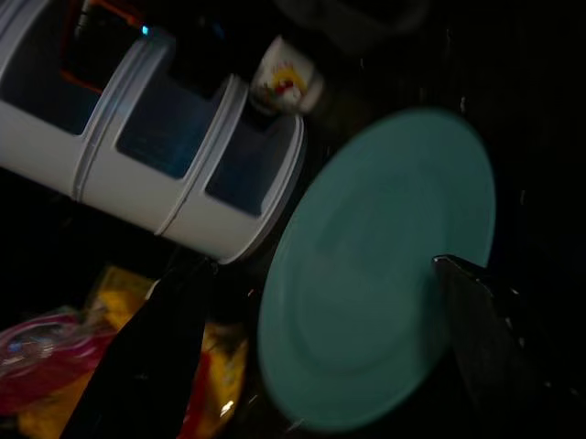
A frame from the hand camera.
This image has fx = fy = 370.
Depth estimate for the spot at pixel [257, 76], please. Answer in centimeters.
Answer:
About 48.2 centimeters
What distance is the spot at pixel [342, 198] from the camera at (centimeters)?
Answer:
About 29.1 centimeters
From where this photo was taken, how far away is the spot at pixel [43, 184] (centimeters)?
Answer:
About 40.1 centimeters
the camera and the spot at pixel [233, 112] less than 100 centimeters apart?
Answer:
Yes
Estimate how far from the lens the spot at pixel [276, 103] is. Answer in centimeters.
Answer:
About 50.0 centimeters
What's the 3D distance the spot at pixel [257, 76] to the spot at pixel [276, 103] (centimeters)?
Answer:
About 4.3 centimeters
